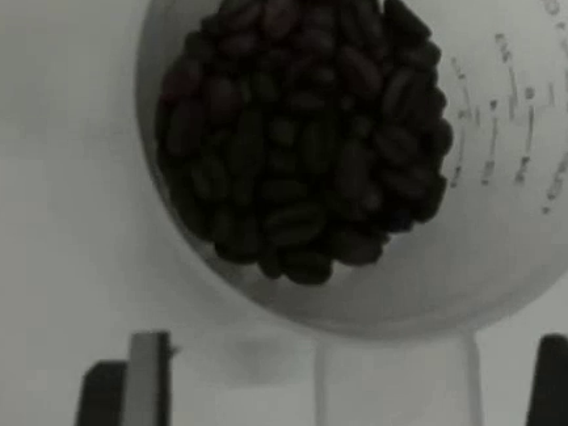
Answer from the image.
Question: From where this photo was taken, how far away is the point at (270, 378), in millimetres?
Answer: 249

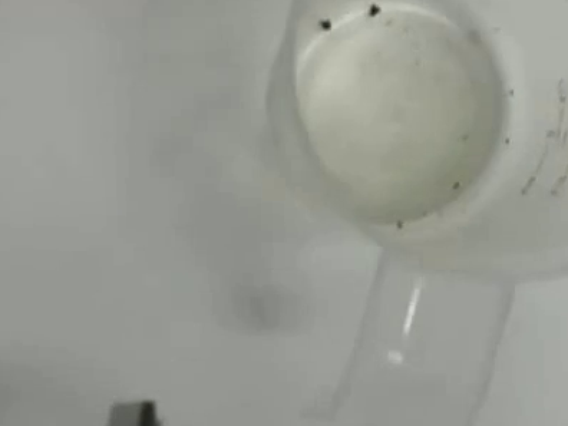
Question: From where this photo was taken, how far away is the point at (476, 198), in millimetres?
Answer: 299

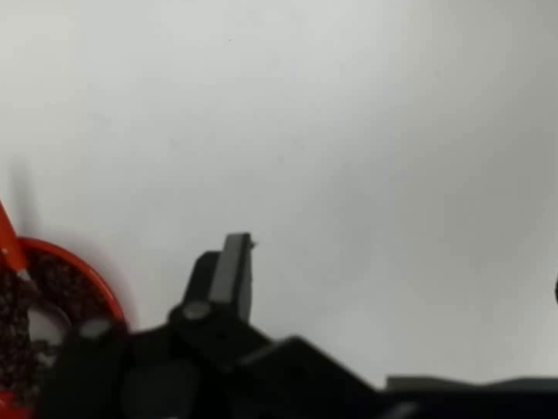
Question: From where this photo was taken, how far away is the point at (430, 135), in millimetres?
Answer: 411

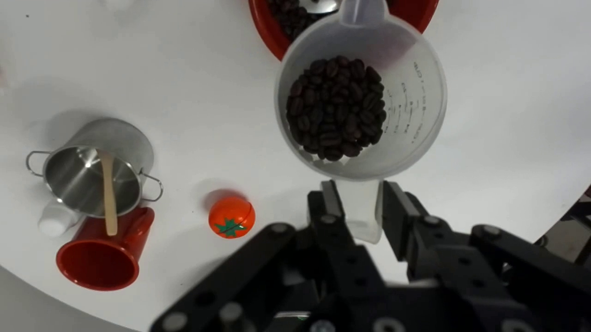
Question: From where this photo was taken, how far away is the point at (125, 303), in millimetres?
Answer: 564

